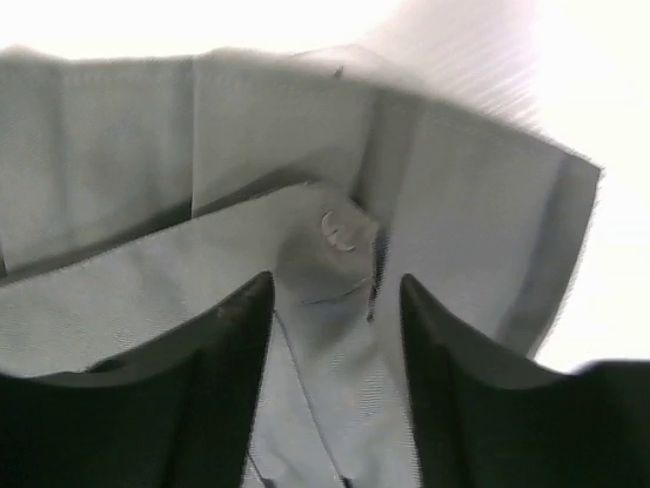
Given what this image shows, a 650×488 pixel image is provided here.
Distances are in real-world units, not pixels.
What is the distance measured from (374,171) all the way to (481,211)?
0.05 m

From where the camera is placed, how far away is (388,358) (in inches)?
8.63

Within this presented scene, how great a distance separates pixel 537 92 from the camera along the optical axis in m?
0.18

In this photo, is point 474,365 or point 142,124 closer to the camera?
point 474,365

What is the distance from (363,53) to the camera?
0.581 ft

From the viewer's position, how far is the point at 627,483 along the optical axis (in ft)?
0.10

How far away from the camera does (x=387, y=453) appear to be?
0.769 ft

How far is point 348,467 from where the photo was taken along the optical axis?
0.24 meters

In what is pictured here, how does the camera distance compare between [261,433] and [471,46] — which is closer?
[471,46]

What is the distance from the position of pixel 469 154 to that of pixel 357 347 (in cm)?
10.0

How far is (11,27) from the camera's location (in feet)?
0.57

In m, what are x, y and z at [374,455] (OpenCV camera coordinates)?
(0.025, 0.107, 0.235)

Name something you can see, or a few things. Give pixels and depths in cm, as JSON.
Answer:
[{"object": "cloth", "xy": [108, 159], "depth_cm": 19.5}]

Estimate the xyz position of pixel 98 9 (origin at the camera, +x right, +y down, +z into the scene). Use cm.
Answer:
(-8.5, -8.8, 17.2)

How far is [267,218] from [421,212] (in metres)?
0.07

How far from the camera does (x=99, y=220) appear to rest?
20.4cm

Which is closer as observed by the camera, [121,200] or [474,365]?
[474,365]

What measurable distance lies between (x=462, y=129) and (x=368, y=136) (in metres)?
0.04
